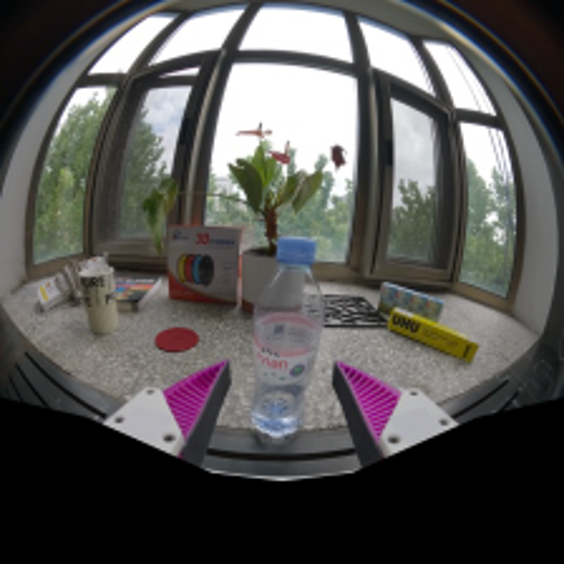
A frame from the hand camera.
For my depth test, please say which of the spot at (310, 348) and the spot at (373, 139) is the farther object.
Answer:
The spot at (373, 139)
Depth reading at the spot at (356, 293)? A rough figure will do.
Answer:
799mm
Of the spot at (456, 207) and the spot at (406, 419), which has the smaller depth?
Answer:
The spot at (406, 419)
Would you say the spot at (195, 419) or the spot at (419, 217) is farther from the camera?
Answer:
The spot at (419, 217)
How much distance lies between the spot at (356, 293) and the spot at (310, 348), point to point? A rough figure will do.
Answer:
672mm
